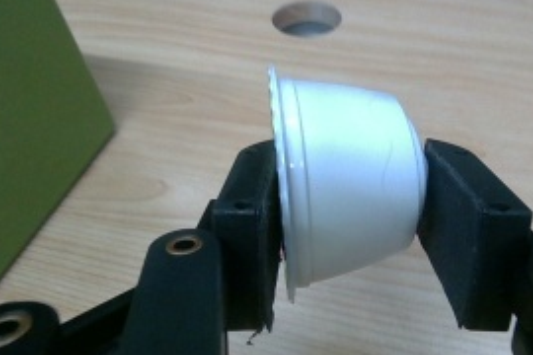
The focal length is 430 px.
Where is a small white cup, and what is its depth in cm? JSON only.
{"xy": [352, 162], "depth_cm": 8.7}
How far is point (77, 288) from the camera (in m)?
0.172
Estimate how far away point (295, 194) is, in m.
0.084
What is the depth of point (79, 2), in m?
0.335
